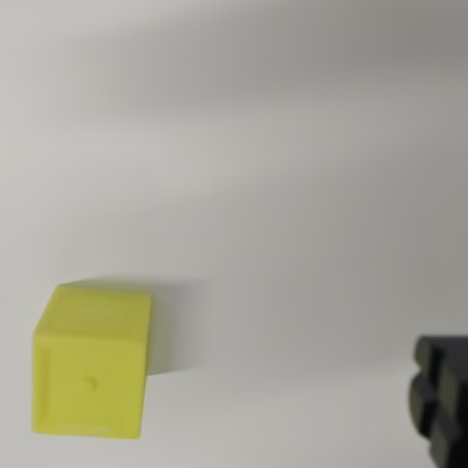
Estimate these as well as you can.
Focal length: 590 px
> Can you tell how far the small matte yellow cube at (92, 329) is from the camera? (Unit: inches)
I'd say 11.2in.
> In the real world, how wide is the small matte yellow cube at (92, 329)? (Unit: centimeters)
About 5.3cm.
